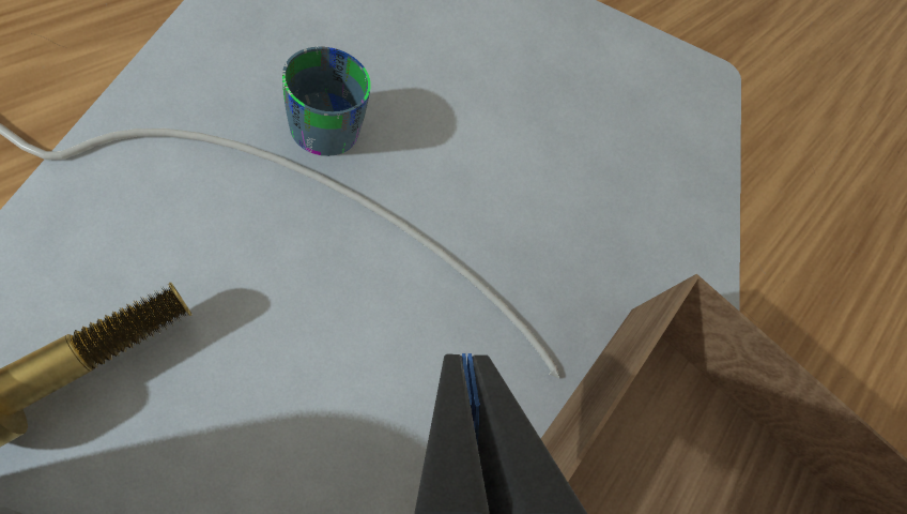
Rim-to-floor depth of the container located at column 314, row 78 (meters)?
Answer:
approx. 0.028 m
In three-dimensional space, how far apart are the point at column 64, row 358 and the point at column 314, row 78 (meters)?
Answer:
approx. 0.163 m
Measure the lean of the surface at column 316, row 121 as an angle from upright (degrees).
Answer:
approx. 1°
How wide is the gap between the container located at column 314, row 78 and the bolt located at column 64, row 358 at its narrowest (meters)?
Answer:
approx. 0.091 m
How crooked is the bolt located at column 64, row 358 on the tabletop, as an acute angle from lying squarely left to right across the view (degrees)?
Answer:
approx. 39°
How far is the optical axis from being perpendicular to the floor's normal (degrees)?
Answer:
approx. 61°
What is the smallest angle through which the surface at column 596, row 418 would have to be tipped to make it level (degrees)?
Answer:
approx. 89°
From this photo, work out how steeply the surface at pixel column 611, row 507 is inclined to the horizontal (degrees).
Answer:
approx. 0°
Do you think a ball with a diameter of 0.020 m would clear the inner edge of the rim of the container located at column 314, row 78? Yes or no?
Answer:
yes
